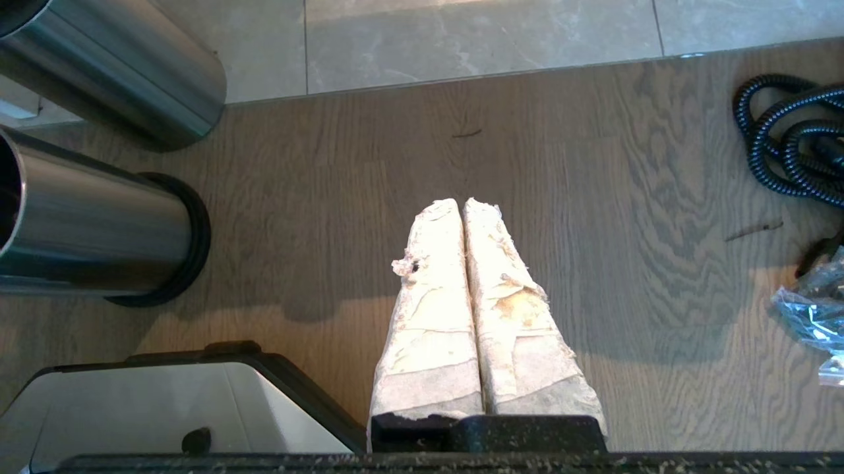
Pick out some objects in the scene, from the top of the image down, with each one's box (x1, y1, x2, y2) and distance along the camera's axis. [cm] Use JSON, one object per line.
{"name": "silver metal trash can", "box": [0, 0, 226, 151], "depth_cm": 55.2}
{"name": "black coiled cable", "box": [733, 74, 844, 208], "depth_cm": 64.8}
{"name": "silver metal trash can", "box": [0, 128, 211, 306], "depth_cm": 48.7}
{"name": "white and black bin", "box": [0, 341, 366, 474], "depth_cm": 42.6}

